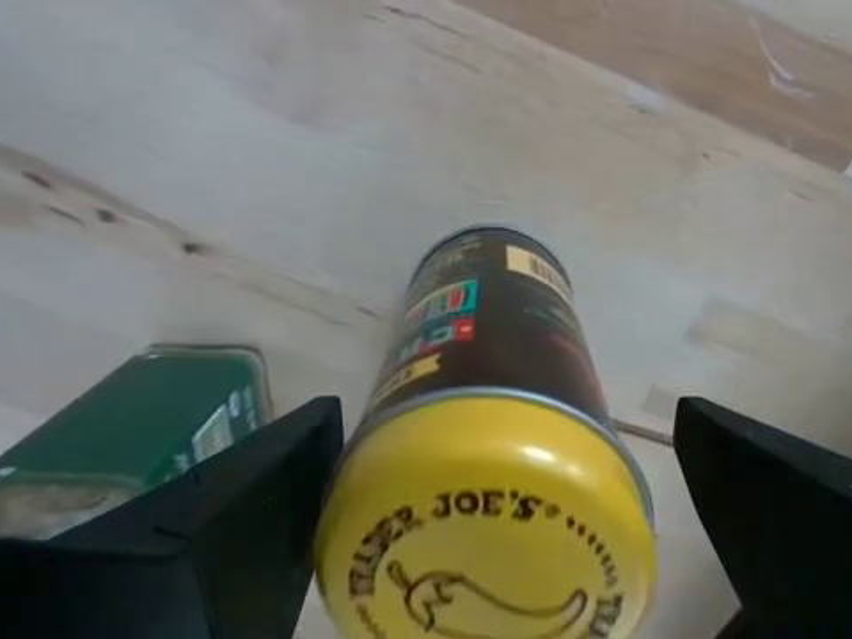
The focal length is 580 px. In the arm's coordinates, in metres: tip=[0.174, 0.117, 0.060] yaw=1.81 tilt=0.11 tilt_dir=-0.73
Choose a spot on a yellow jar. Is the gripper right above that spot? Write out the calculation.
Yellow jar: pixel (492, 355)
Where the gripper would land: (512, 420)
Gap right in the image ≈ -0.004 m
Gap up in the image ≈ 0.020 m
Image right, in the arm's axes = (cos(yaw), sin(yaw)) = (cos(1.81), sin(1.81)) = (-0.237, 0.972)
Image up, in the arm's axes = (-sin(yaw), cos(yaw)) = (-0.972, -0.237)
Move = gap right * image right + gap up * image up = -0.004 * (-0.237, 0.972) + 0.020 * (-0.972, -0.237) = (-0.018, -0.009) m
New position = tip + move = (0.174, 0.117) + (-0.018, -0.009) = (0.156, 0.108) m
Distance to move = sqrt((-0.018)^2 + (-0.009)^2) = 0.02012 m
Lined up (within 0.02 m)? 0.02012 >= 0.02, so no
